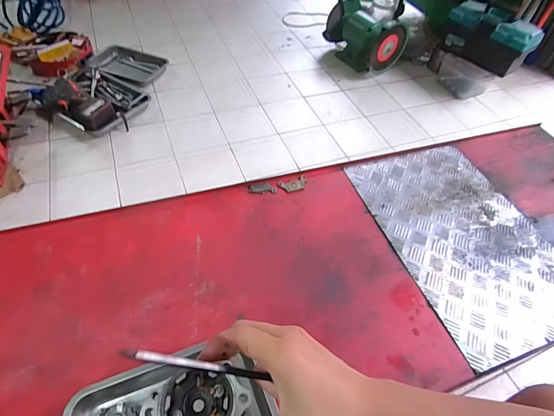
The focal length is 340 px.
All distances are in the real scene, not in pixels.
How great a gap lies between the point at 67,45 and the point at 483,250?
5.343ft

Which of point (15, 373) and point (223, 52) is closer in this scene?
point (15, 373)

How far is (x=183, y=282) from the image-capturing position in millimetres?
724

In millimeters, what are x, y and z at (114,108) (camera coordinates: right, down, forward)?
(-572, -351, 1208)

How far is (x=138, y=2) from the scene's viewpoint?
6.081ft

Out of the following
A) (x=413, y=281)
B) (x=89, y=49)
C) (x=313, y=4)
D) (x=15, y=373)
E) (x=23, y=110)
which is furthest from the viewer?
(x=313, y=4)

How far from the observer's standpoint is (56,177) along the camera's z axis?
1.10m

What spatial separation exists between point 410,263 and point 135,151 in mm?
956

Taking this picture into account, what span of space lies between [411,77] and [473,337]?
4.041 feet

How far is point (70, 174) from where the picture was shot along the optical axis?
43.80 inches

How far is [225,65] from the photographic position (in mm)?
1542

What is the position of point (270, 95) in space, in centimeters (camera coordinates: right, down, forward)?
(-2.6, -47.5, 144.8)

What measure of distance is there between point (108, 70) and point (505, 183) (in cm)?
147.3

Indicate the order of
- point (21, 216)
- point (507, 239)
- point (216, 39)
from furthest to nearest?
point (216, 39), point (21, 216), point (507, 239)

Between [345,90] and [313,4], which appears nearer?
[345,90]

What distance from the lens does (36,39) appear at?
143.7cm

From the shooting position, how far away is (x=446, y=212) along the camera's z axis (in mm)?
895

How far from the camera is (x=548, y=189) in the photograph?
3.106 ft

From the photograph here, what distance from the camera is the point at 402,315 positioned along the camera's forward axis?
0.72 meters

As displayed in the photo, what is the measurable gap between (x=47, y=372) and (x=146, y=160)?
0.73 metres

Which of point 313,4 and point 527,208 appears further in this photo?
point 313,4

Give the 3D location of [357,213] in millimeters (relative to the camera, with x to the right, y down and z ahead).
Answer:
(205, 13, 875)

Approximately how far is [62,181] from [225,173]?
0.52 m
